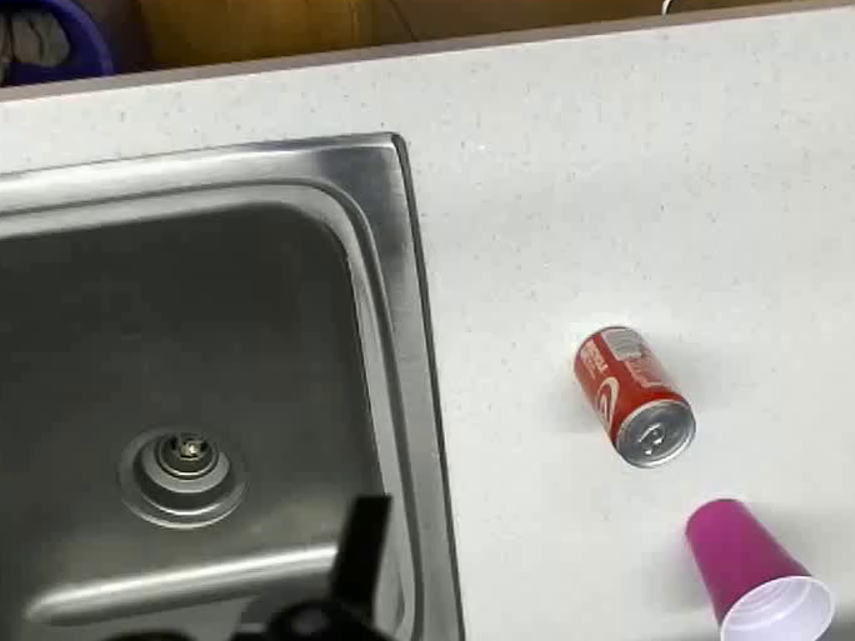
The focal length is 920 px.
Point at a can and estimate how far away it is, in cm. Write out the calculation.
Location: (641, 409)
Edge pixels: (600, 417), (666, 373)
Size in the image = sqrt((666 - 600)^2 + (417 - 373)^2) = 79 px
True size ≈ 5.3 cm
Distance from the camera = focal length * true size / size in the image = 920 * 5.3 / 79 = 61.7 cm
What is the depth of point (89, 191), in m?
0.53
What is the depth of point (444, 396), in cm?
67.0
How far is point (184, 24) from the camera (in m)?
1.33
